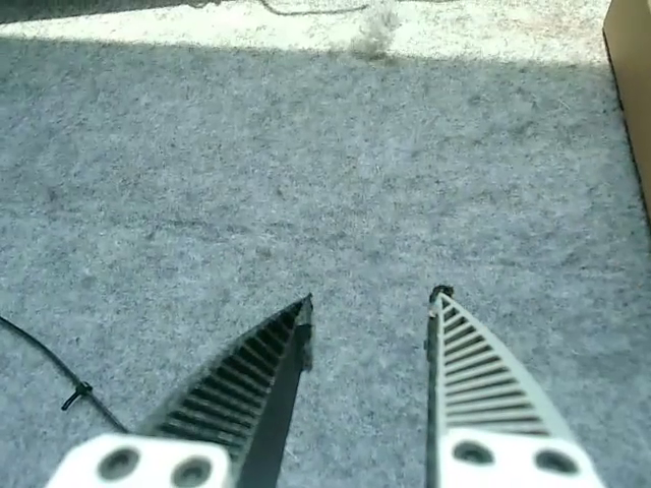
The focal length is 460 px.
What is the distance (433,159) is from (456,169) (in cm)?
1.2

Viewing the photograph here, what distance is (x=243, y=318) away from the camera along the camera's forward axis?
0.206 meters

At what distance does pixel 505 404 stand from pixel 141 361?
16.6 centimetres

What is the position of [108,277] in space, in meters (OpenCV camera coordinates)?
(-0.106, 0.016, 0.225)

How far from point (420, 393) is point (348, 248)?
7.0 centimetres

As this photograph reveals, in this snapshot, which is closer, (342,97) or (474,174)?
(474,174)

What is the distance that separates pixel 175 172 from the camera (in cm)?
24.6

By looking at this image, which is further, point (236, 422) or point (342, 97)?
point (342, 97)

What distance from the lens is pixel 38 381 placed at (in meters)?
0.208

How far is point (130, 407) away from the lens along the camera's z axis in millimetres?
197

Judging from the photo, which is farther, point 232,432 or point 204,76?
point 204,76

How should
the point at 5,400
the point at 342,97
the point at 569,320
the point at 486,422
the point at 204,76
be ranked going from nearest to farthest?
the point at 486,422 → the point at 569,320 → the point at 5,400 → the point at 342,97 → the point at 204,76

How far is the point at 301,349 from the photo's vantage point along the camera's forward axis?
0.410 ft

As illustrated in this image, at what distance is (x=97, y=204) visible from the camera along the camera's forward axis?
24.5 centimetres

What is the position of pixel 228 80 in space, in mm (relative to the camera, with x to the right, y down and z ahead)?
(-56, -95, 268)

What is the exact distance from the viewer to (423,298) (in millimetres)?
197

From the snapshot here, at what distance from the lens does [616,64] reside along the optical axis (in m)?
0.223

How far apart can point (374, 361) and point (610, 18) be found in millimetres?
206

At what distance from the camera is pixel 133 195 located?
0.244 metres

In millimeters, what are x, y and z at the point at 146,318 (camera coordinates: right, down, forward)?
(-82, 35, 213)

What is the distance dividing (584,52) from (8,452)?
1.091 feet

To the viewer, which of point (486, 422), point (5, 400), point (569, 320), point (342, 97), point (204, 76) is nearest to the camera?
point (486, 422)
